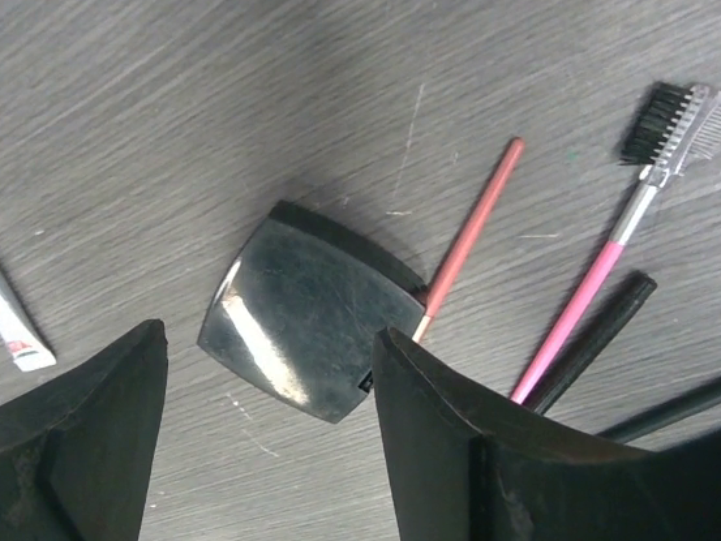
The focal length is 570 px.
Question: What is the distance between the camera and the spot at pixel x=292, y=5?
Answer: 173 mm

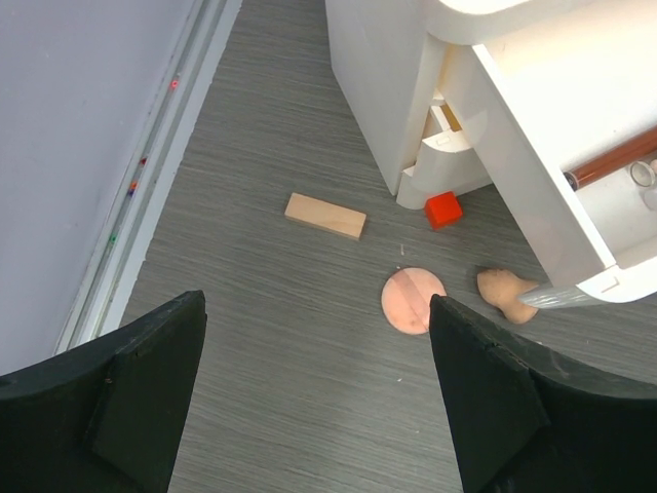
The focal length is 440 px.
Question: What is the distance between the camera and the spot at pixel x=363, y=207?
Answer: 435 mm

